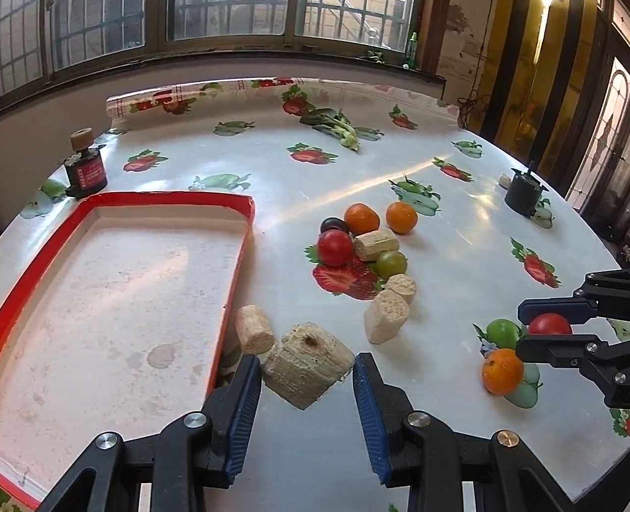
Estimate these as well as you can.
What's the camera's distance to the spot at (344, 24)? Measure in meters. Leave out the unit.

1.236

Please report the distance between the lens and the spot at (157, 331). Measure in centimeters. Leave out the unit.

19.8

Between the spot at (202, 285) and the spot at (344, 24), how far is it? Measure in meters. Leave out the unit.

1.602

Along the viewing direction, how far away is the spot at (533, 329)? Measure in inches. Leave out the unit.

6.1

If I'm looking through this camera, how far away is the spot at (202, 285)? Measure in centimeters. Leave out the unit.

23.8

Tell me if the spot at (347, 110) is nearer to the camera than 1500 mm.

Yes.

